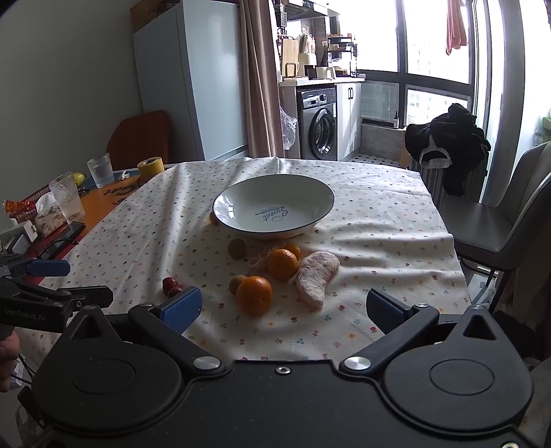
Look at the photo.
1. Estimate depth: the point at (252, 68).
121.8 cm
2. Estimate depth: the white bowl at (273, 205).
48.6 cm
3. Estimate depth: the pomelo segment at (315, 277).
31.2 cm
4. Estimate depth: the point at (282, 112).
154.7 cm
